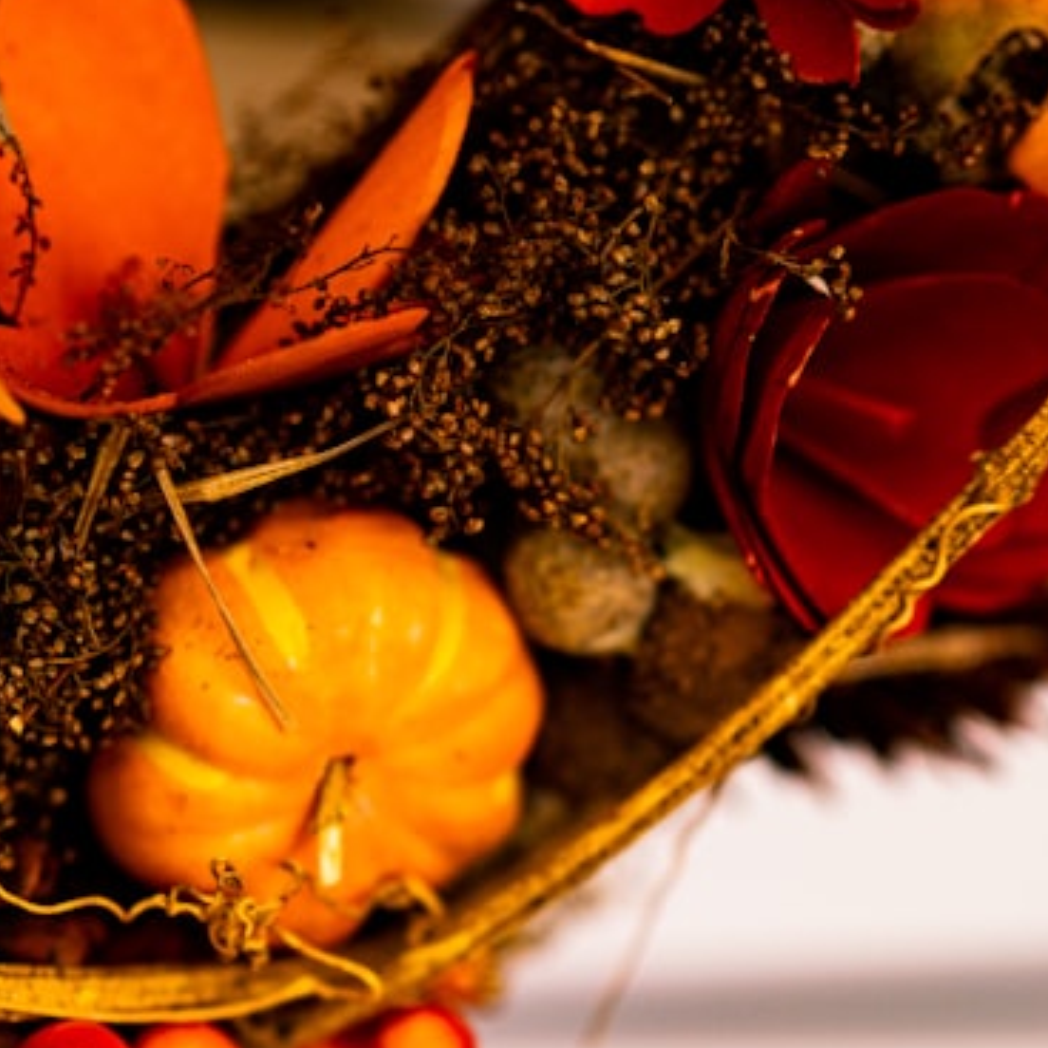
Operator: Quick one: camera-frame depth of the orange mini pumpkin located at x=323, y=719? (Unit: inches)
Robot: Estimated at 8.4 in.
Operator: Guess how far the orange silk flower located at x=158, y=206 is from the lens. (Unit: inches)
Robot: Looks like 8.6 in.
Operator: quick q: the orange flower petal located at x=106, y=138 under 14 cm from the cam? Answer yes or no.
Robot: no
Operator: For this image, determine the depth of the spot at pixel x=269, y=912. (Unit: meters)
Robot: Close to 0.215 m.
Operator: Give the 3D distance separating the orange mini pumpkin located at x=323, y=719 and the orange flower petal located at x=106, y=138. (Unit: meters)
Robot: 0.057 m or so.
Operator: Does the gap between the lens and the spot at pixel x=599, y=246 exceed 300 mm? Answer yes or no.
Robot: no
